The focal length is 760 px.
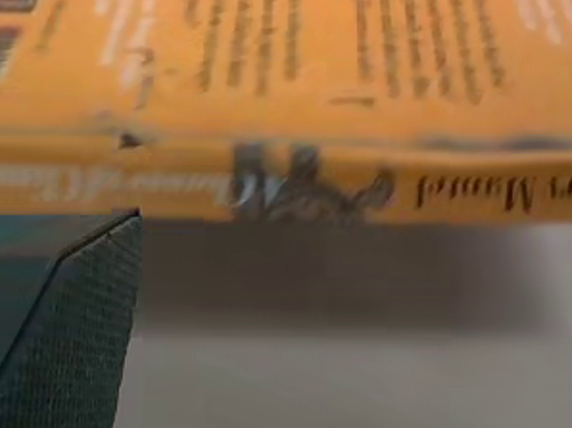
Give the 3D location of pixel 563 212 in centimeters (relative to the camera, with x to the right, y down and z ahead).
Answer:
(7.1, 0.0, 18.9)

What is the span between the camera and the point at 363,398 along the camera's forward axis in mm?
196

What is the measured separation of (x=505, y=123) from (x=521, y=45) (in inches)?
1.41

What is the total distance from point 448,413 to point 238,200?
76 mm

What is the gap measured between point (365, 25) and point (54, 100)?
8.8 centimetres

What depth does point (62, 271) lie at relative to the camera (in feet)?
0.251

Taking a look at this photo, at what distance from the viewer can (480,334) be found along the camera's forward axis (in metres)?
0.210

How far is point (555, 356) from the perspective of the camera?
0.674 feet

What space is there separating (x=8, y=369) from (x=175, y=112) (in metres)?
0.131

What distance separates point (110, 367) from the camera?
0.290 ft

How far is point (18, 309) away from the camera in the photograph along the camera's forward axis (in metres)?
0.070

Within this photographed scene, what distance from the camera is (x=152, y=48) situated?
8.12 inches

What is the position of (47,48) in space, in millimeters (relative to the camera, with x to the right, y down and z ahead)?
(-65, -45, 207)

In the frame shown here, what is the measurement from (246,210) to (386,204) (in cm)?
3.5

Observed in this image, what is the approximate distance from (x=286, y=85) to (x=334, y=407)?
0.084 m

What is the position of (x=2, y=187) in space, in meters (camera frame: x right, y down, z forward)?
(-0.070, -0.007, 0.191)

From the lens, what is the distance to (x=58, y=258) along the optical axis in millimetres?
78

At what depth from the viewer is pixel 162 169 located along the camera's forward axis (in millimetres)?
184
